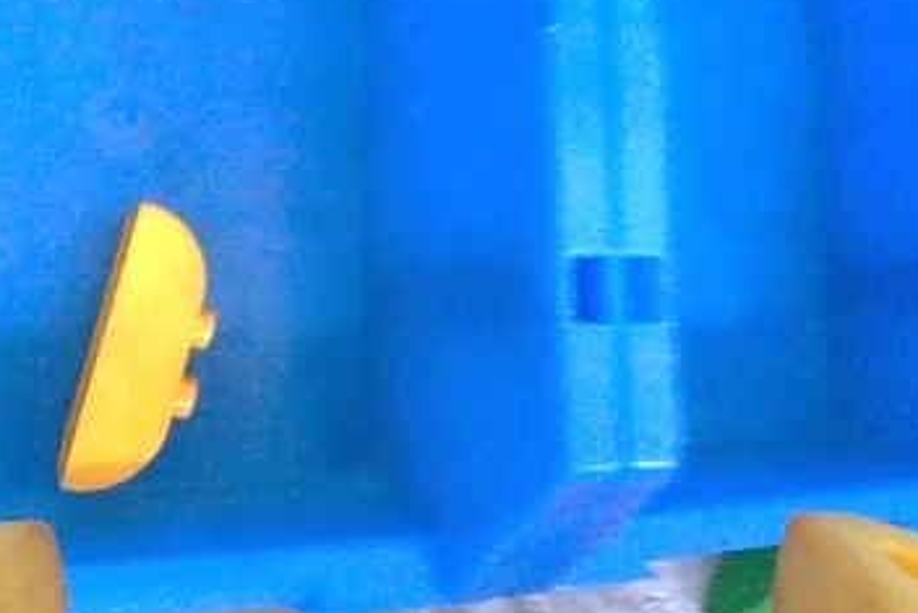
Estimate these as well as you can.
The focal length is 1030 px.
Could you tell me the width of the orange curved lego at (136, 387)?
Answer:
0.8 inches.
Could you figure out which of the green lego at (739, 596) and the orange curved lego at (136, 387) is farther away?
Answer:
The green lego.
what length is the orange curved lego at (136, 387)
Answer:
2.3 inches.
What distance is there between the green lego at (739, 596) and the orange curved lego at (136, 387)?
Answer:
7.2 inches.
